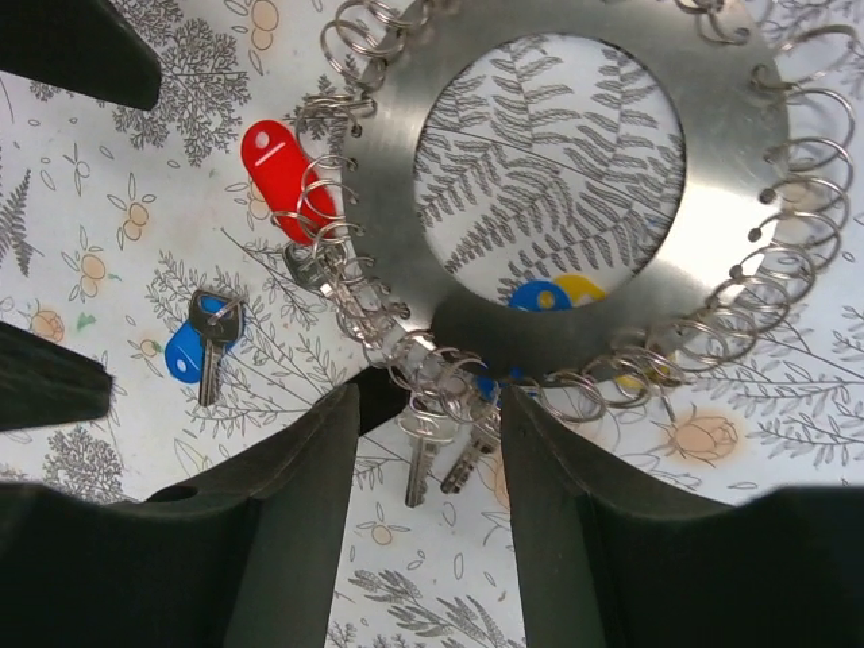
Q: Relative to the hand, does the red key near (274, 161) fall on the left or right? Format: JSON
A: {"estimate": "left"}
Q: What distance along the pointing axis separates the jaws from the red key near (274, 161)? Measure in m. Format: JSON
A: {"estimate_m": 0.091}
